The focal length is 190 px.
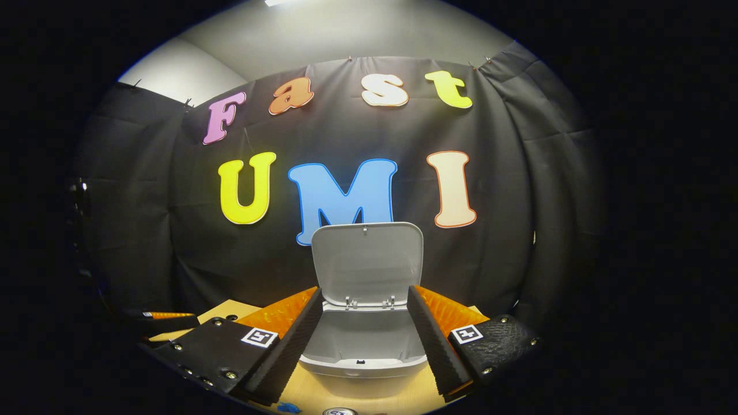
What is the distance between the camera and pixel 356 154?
1.806ft

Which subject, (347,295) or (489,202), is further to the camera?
(489,202)

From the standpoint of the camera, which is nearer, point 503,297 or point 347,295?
point 347,295

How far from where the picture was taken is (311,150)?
55.1cm

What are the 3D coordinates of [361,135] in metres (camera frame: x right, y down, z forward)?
(-0.009, -0.277, 0.550)

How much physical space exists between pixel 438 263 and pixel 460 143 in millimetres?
480

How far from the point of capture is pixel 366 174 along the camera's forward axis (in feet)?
1.79

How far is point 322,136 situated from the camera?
1.807 feet

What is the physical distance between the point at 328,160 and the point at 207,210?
55.1 centimetres

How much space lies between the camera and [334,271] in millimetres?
307

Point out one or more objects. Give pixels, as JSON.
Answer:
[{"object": "blue paper", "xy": [286, 407]}, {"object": "bin", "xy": [364, 351]}, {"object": "pop can", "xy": [339, 411]}]

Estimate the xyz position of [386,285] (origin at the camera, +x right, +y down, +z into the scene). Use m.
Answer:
(0.041, 0.149, 0.306)

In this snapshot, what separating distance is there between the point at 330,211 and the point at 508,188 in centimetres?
66.8

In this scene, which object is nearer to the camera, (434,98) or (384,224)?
(384,224)

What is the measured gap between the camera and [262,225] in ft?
1.82

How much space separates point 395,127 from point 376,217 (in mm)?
342

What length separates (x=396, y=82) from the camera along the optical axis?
54.3 cm

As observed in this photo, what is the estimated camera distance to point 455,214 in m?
0.55
